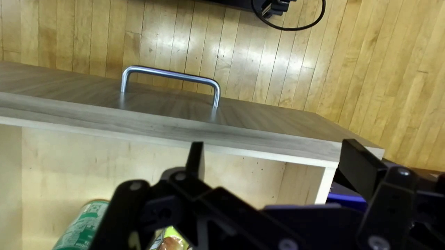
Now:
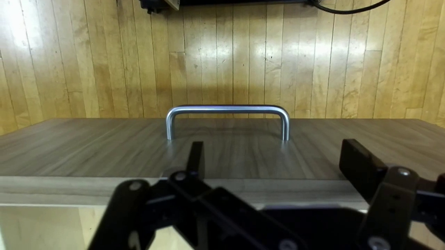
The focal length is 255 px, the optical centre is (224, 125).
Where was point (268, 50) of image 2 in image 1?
[221, 49]
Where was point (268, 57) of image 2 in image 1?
[220, 56]
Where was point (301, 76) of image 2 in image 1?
[246, 78]
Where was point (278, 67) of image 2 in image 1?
[228, 67]
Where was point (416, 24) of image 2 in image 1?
[342, 52]
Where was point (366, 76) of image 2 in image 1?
[300, 88]
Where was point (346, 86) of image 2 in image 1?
[282, 94]
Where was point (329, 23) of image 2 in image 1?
[276, 36]
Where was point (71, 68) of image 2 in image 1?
[12, 25]
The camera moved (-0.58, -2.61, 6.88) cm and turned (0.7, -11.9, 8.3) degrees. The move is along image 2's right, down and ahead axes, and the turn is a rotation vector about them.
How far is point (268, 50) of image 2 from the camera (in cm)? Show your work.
In image 1: (221, 49)
Lens distortion: small
Corrected for the turn = (221, 49) rotated by (-0.7, 11.9, -8.3) degrees = (263, 49)
Disparity in x = 263 - 268 = -5 px, too small to triangulate
Depth by eye ≈ 93.3 cm
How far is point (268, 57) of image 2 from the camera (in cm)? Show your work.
In image 1: (220, 56)
Lens distortion: small
Corrected for the turn = (220, 56) rotated by (-0.7, 11.9, -8.3) degrees = (263, 56)
Disparity in x = 263 - 268 = -5 px, too small to triangulate
Depth by eye ≈ 93.9 cm
